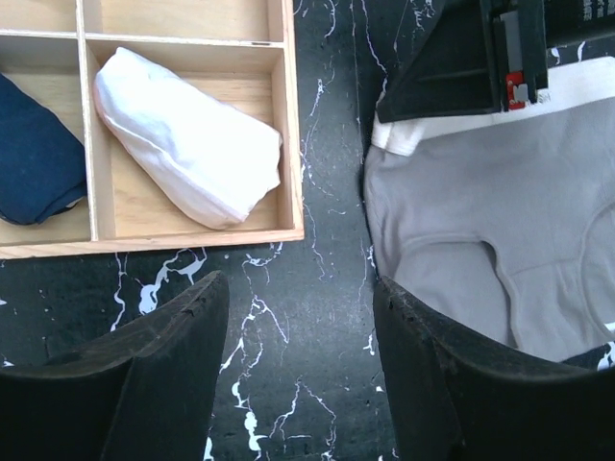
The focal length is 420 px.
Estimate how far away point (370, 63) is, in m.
0.30
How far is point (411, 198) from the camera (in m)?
0.31
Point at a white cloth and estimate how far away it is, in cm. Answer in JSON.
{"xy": [204, 148], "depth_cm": 23.1}
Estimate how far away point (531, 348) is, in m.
0.34
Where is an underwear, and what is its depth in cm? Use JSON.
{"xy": [524, 199], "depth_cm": 33.5}
